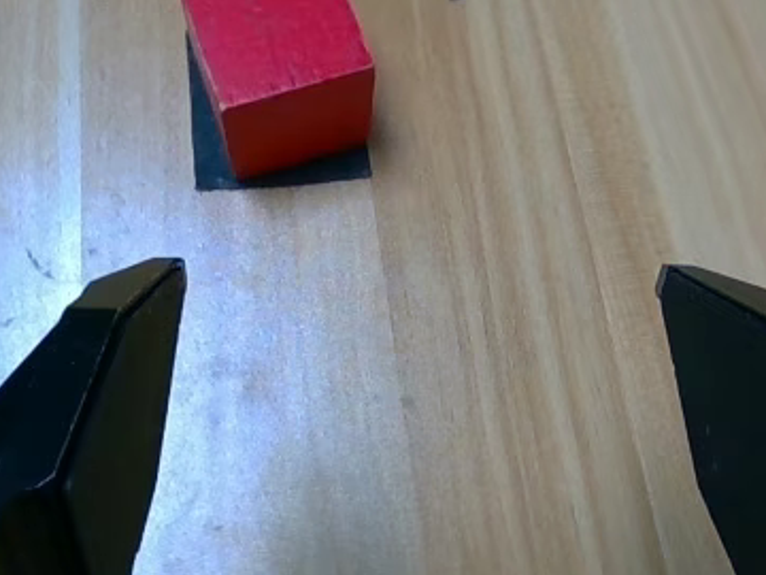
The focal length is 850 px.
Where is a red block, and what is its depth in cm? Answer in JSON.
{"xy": [286, 64], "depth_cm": 20.8}
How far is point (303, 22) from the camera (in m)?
0.214
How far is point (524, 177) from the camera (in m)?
0.233
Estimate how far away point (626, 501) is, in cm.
19.8
